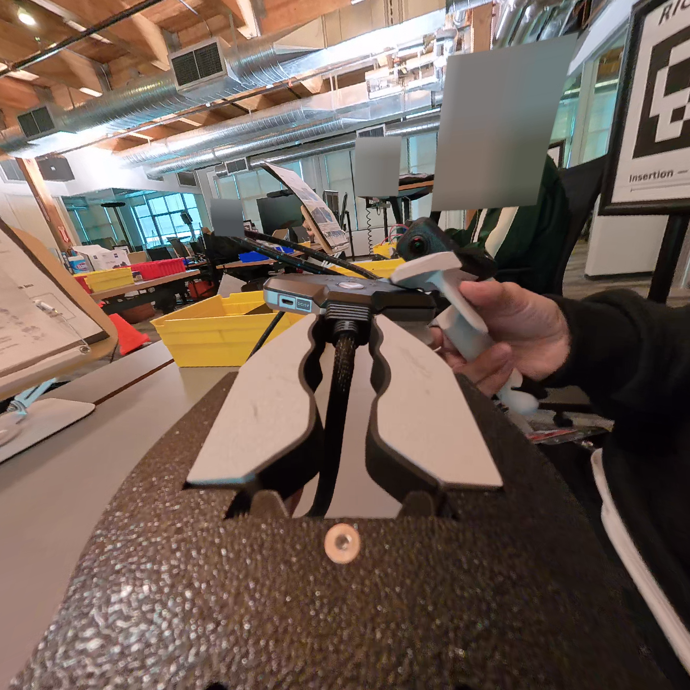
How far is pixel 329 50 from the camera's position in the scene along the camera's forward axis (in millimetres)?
2964

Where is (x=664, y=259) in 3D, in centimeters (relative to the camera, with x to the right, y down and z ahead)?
(54.0, -14.5, 48.9)

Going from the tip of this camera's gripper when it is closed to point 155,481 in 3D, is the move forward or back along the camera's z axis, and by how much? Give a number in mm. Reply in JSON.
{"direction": "back", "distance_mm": 81}

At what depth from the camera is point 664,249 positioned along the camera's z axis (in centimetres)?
48.7

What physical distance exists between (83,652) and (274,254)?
20.7cm

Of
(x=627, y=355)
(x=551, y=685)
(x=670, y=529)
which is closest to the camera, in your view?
(x=551, y=685)

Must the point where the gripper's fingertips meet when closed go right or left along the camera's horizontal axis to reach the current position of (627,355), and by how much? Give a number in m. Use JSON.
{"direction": "right", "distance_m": 0.238}

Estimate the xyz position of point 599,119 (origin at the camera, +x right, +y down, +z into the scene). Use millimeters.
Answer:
(3433, -3031, 3898)

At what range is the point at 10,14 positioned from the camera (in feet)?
10.031

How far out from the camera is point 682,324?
244mm

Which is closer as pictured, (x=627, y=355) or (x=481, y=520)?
(x=481, y=520)

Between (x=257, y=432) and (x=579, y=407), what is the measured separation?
448mm

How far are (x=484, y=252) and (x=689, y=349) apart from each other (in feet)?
0.629

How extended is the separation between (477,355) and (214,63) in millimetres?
4425

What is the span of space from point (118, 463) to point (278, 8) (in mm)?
5005

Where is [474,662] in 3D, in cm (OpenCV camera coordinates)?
(1.7, 4.1, 3.8)

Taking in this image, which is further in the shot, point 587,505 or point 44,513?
point 44,513

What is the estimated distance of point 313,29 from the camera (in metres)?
2.888

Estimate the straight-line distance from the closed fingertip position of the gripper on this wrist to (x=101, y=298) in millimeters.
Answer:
2017

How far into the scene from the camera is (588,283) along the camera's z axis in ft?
10.634

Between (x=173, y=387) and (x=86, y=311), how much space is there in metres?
0.176

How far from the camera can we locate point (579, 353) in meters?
0.243

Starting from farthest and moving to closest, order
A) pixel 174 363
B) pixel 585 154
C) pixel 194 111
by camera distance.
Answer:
pixel 194 111
pixel 585 154
pixel 174 363

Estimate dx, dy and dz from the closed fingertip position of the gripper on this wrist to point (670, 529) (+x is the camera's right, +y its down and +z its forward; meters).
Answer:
(0.228, 0.140, 0.060)

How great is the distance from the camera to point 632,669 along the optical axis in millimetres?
40

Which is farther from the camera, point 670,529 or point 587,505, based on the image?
point 587,505

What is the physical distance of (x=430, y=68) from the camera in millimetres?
4474
